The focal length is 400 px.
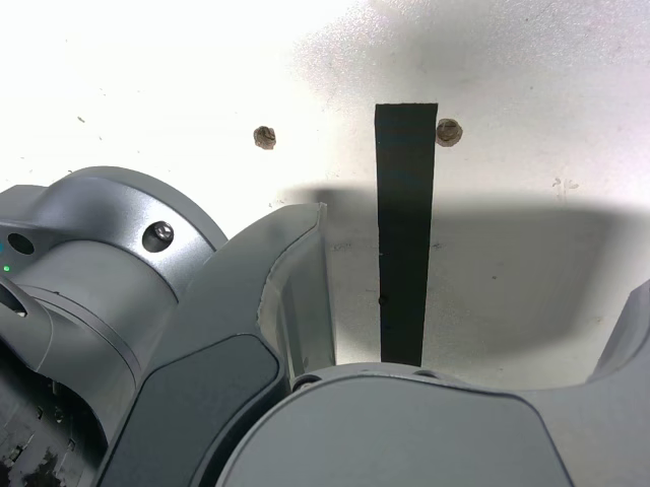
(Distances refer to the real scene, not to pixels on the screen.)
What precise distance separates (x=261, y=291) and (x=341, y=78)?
0.080m

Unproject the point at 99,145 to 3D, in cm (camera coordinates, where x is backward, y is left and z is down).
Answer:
(-16.4, 9.3, -4.1)

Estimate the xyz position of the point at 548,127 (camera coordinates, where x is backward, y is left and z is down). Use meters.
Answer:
(-0.123, -0.071, -0.037)

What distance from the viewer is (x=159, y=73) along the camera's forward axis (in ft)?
0.462

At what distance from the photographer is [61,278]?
14.4 centimetres

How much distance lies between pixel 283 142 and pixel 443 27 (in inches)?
2.51

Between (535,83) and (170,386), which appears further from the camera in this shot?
(535,83)

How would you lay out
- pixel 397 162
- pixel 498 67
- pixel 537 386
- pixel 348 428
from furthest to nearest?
pixel 537 386
pixel 397 162
pixel 498 67
pixel 348 428

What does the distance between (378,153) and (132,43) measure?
0.094 m

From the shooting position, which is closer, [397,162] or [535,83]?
[535,83]

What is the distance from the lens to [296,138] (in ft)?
0.471

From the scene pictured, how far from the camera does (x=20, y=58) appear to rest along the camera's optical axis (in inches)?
5.87

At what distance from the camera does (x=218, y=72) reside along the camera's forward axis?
136mm

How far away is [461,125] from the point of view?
0.128m

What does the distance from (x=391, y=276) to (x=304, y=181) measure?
5.6 cm

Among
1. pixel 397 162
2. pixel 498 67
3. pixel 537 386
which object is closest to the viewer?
pixel 498 67

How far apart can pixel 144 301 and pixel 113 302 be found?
13 mm

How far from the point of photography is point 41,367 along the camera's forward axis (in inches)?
4.51

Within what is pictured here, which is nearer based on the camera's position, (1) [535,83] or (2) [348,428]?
(2) [348,428]

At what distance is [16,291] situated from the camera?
113 millimetres

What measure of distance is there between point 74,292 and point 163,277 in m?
0.035

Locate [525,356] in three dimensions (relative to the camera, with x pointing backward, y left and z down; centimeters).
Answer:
(-18.0, -9.3, 5.1)

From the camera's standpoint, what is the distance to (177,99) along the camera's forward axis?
14.5 cm
